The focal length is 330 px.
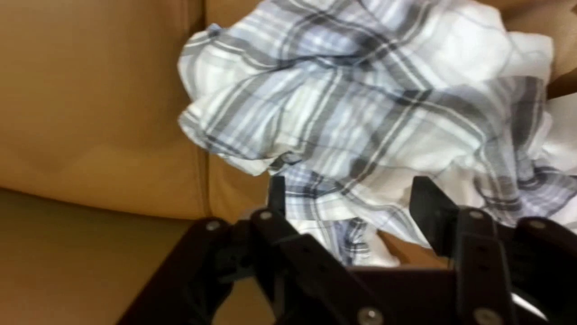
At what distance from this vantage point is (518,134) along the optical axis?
23.7 centimetres

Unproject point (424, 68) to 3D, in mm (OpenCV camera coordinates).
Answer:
(90, -64, 222)

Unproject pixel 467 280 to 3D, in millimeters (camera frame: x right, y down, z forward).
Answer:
(43, 29, 81)

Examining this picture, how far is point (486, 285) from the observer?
0.260ft

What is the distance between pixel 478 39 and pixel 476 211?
0.488 feet

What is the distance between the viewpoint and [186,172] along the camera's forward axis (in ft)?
1.46

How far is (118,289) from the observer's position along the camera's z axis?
1.451ft

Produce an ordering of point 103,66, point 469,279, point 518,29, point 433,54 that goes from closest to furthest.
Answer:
1. point 469,279
2. point 433,54
3. point 518,29
4. point 103,66

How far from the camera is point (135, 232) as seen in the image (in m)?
0.50

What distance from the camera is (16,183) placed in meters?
0.51

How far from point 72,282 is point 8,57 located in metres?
0.29

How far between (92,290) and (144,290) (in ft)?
1.44

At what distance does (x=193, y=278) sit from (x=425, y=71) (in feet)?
0.66

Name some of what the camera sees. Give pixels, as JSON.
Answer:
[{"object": "plaid shirt", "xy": [352, 117]}]

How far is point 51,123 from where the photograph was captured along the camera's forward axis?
428 millimetres

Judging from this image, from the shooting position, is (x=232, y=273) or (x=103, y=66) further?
(x=103, y=66)

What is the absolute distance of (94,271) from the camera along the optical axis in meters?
0.46

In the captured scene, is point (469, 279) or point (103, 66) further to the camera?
point (103, 66)
